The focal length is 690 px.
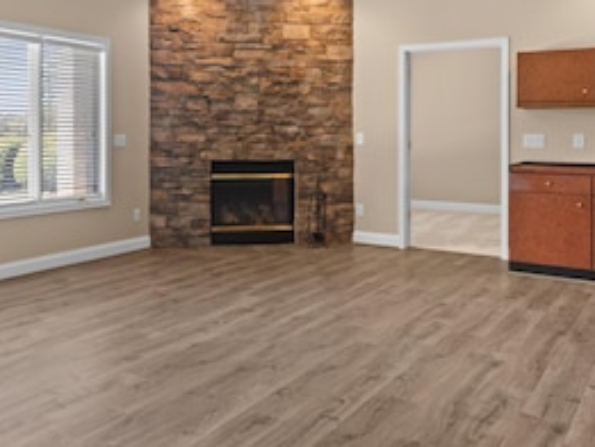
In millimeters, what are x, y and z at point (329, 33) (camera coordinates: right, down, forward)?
(338, -2163, 7738)

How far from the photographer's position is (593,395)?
3784 millimetres

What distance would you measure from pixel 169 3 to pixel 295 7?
1423 mm

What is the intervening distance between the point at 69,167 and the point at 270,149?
2.29m

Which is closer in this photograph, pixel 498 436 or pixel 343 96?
pixel 498 436

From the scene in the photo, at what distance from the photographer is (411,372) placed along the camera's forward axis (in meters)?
3.94

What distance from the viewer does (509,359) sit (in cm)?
427

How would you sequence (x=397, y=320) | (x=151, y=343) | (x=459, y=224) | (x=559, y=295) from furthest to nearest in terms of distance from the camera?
(x=459, y=224) → (x=559, y=295) → (x=397, y=320) → (x=151, y=343)

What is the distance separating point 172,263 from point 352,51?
3212 mm

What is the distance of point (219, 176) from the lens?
300 inches

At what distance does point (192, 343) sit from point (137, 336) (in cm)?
36

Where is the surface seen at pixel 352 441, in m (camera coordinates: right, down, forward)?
(0.20, 0.88, 3.07)

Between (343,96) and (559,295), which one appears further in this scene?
(343,96)

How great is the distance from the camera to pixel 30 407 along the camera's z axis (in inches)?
125

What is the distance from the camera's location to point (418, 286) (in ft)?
19.9

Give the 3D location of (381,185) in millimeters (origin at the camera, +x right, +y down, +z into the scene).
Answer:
(889, -451, 7939)

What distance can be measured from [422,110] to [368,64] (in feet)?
12.0

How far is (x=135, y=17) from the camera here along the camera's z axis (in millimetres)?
6937

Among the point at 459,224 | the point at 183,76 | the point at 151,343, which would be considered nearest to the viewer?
the point at 151,343

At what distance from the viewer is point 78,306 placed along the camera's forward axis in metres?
4.94

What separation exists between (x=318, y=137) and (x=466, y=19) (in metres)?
1.97

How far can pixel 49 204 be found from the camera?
6.16 m

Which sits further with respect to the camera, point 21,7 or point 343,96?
point 343,96
